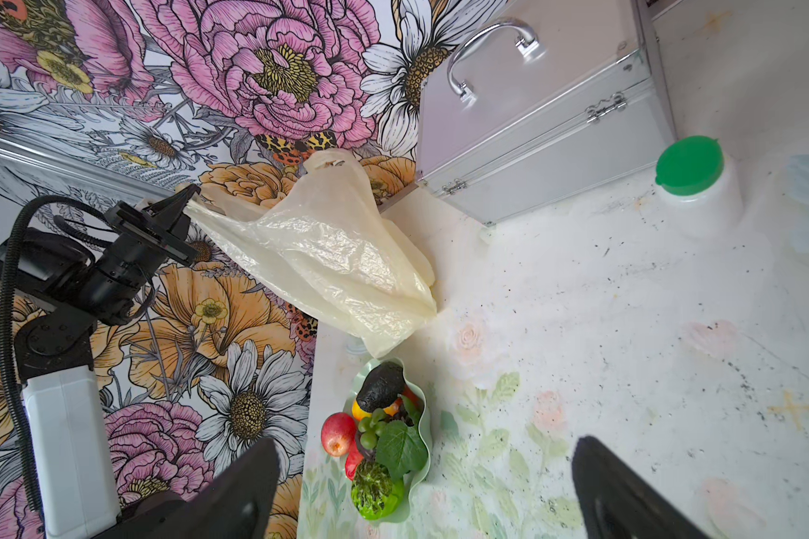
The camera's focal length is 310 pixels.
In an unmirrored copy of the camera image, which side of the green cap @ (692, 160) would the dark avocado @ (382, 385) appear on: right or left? Left.
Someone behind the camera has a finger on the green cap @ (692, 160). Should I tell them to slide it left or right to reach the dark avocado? Left.
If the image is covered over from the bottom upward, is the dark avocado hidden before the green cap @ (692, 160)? Yes.
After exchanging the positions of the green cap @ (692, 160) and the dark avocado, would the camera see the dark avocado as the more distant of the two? No.
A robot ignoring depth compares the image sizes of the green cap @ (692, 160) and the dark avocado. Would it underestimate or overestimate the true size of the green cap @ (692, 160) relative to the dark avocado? Overestimate.
